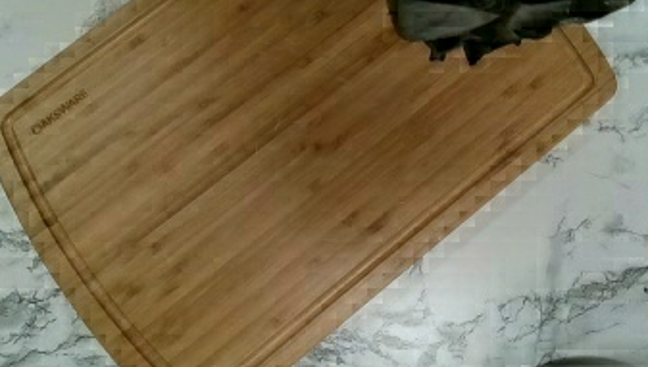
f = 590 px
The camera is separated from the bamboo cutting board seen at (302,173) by 43.5 centimeters.
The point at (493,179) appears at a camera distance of 43.0 centimeters.
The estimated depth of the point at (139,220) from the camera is 44.1 centimeters.
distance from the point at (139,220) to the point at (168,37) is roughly 14.2 centimeters
